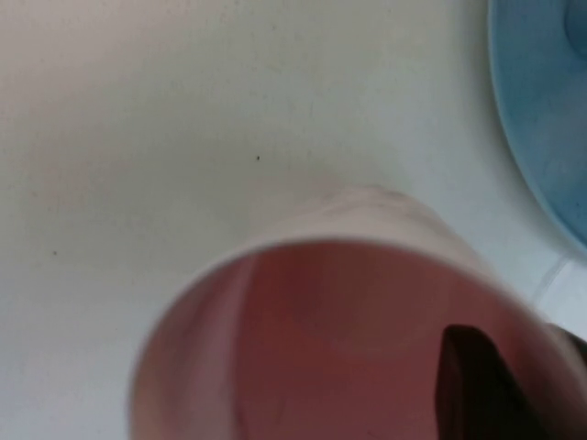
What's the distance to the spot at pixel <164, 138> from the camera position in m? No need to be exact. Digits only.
0.19

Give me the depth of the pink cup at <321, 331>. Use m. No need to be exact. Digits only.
0.19

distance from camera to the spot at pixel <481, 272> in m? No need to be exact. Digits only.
0.20

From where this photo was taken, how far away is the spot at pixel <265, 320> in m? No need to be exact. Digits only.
0.18

